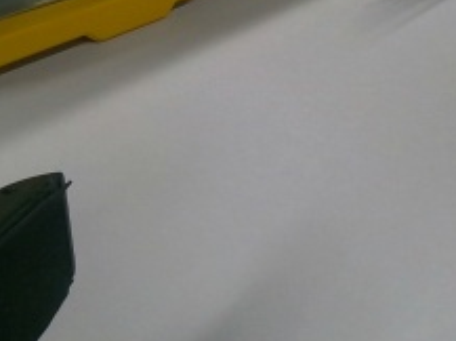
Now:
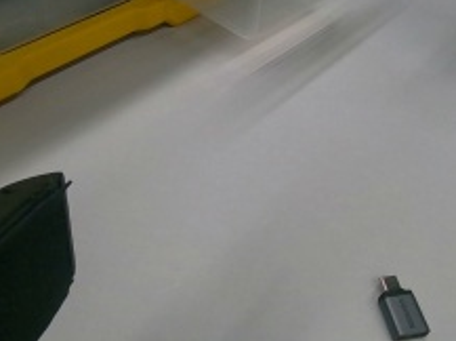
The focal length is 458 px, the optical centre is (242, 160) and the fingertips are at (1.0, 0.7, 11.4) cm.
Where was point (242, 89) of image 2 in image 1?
[370, 11]
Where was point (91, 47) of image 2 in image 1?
out of view
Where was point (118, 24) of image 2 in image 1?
out of view
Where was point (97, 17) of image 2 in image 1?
out of view
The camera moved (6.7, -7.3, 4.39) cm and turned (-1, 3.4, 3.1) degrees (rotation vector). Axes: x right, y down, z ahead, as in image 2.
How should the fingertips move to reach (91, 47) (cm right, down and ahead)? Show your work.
In image 1: out of view, so can't triangulate
Depth ≈ 28.0 cm
Right of the camera = (x − centre x) × depth / focal length = (91 − 242) × 28.0 / 458 = -9.2 cm
Down from the camera = (y − centre y) × depth / focal length = (47 − 160) × 28.0 / 458 = -6.9 cm
Offset = (right, down, depth) − fingertips = (-9.2, -6.9, 28.0) − (1.0, 0.7, 11.4) = (-10.2, -7.6, 16.6) cm
Would closing now pinch that exact spot? no
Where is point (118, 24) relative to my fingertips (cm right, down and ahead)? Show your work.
In image 1: out of view, so can't triangulate
Depth ≈ 28.6 cm
Right of the camera = (x − centre x) × depth / focal length = (118 − 242) × 28.6 / 458 = -7.7 cm
Down from the camera = (y − centre y) × depth / focal length = (24 − 160) × 28.6 / 458 = -8.5 cm
Offset = (right, down, depth) − fingertips = (-7.7, -8.5, 28.6) − (1.0, 0.7, 11.4) = (-8.7, -9.2, 17.2) cm
Would closing now pinch that exact spot? no
